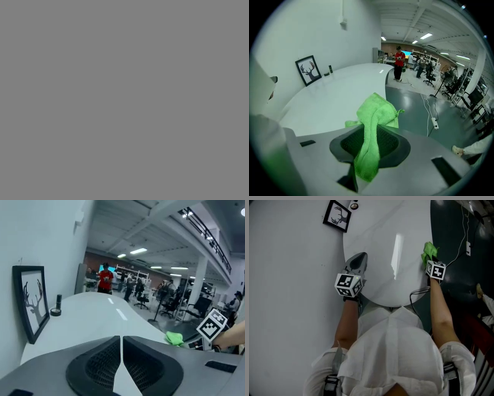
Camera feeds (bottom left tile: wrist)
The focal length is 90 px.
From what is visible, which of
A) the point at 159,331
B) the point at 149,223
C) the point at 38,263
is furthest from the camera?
the point at 149,223

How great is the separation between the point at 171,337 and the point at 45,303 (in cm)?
53.6

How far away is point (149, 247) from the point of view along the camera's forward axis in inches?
144.02

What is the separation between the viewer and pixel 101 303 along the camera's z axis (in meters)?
0.68

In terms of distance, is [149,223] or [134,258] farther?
[134,258]

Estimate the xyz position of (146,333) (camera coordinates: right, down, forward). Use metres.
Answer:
(0.113, 0.169, 0.428)

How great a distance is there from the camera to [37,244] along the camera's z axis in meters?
0.20

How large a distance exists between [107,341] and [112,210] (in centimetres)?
274.1

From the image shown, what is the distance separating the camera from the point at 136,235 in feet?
9.47

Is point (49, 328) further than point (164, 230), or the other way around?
point (164, 230)

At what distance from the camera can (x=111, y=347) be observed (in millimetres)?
87

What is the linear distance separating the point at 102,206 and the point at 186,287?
3959 millimetres

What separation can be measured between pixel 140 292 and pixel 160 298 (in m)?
0.97

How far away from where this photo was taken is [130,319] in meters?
0.54

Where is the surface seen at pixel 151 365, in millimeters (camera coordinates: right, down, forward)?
(24, 55, 66)

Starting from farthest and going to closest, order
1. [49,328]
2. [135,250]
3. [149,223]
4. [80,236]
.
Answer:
[135,250]
[149,223]
[80,236]
[49,328]

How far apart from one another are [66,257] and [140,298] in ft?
11.55

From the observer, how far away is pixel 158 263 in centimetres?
455.4

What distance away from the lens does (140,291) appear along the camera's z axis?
3816mm

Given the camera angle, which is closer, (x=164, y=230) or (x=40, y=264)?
(x=40, y=264)

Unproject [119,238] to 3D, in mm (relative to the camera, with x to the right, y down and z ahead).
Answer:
(-121, -2388, 3336)

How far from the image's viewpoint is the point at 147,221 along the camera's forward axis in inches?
68.27

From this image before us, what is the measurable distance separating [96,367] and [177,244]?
3807mm
